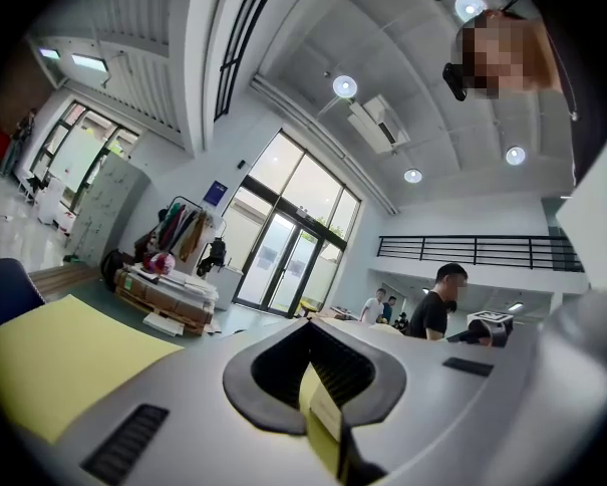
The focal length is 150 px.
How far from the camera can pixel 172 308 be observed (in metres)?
1.381

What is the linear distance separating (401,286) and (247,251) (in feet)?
21.100

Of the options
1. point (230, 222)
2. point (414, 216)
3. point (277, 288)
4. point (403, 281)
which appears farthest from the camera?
point (403, 281)

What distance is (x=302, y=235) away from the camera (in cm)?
411.6

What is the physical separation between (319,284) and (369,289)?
2.036m

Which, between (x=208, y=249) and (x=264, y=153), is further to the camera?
(x=264, y=153)

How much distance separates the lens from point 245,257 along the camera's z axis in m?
3.325

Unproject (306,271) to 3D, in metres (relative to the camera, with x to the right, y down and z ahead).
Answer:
(0.083, 0.790, 4.134)

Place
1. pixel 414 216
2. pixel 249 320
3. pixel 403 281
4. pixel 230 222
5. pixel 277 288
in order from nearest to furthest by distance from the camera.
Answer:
pixel 249 320
pixel 230 222
pixel 277 288
pixel 414 216
pixel 403 281

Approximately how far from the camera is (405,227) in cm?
467.5

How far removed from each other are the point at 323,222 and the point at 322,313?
2547 millimetres

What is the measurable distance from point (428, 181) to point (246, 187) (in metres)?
6.226

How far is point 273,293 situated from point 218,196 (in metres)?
2.563

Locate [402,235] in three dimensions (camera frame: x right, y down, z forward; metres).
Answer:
(3.380, -0.263, 4.623)

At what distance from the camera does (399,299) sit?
19.273 ft

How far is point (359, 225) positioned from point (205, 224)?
4282mm

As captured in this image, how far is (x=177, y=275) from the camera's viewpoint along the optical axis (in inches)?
65.03

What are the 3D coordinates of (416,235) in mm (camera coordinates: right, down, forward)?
(3635, -249, 4201)

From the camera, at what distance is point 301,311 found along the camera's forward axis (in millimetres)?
3834

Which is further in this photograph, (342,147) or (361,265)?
(361,265)

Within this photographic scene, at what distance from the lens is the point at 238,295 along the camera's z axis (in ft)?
10.616

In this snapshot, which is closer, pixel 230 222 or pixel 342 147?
pixel 230 222

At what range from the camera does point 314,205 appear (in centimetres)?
431.5
